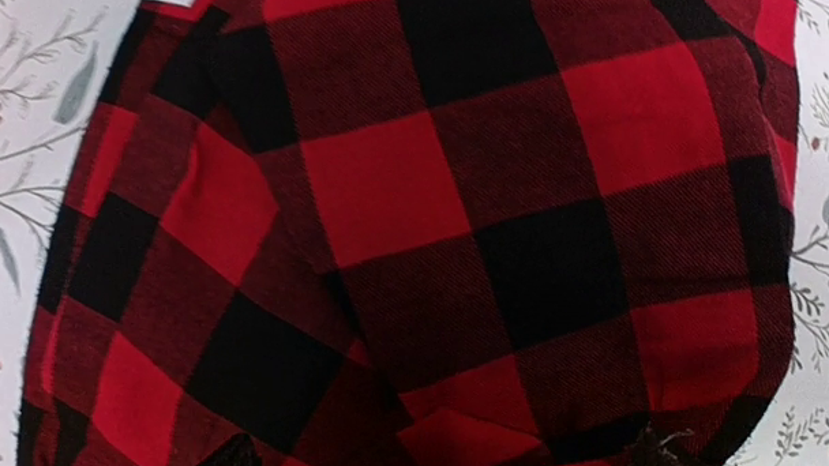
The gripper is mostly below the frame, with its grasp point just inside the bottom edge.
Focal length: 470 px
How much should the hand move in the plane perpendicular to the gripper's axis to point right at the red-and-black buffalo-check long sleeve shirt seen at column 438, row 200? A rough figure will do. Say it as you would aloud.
Left by one millimetre / up by thirty-six millimetres
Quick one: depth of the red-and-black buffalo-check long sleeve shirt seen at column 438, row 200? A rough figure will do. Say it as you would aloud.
One hundred thirty-two millimetres
